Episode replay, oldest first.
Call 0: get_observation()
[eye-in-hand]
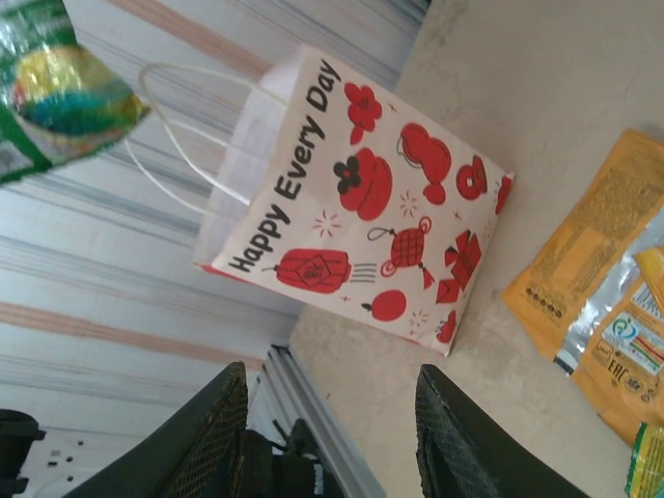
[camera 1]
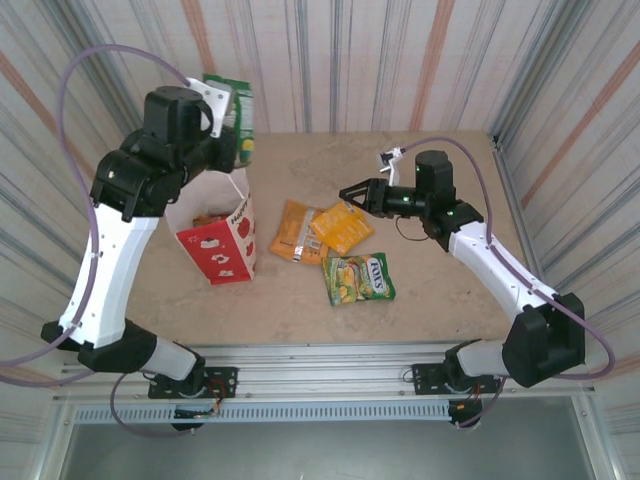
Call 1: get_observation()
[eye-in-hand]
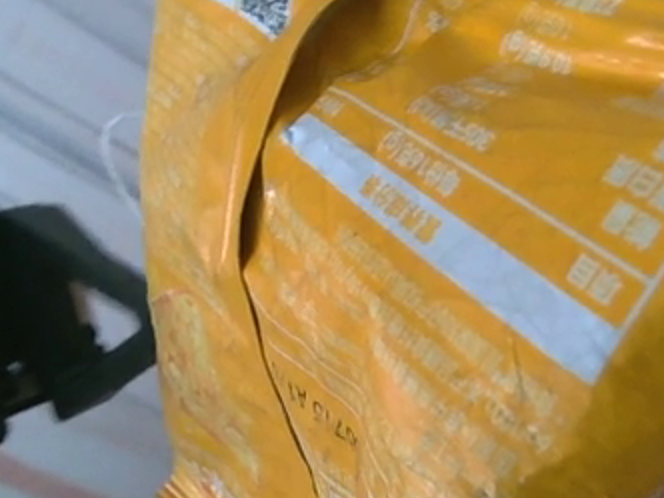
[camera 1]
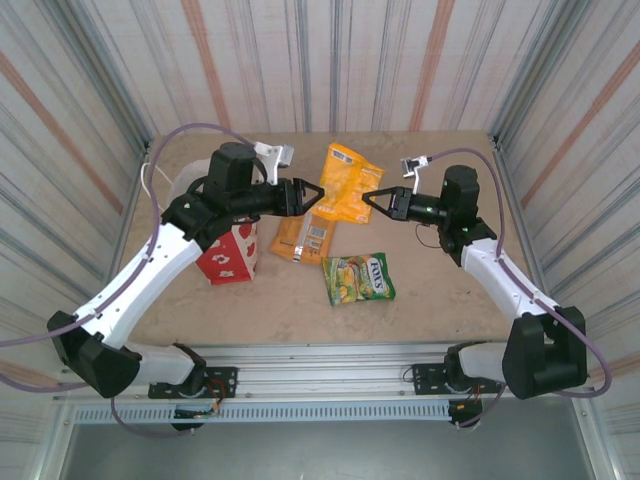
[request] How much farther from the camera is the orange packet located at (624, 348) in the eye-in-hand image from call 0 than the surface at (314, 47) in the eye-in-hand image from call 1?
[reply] 7in
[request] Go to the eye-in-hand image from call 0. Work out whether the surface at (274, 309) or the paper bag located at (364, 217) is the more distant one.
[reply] the surface at (274, 309)
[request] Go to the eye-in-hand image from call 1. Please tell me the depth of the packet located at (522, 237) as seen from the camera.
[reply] ~3in
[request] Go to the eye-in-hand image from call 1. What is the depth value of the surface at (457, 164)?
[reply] ~3in
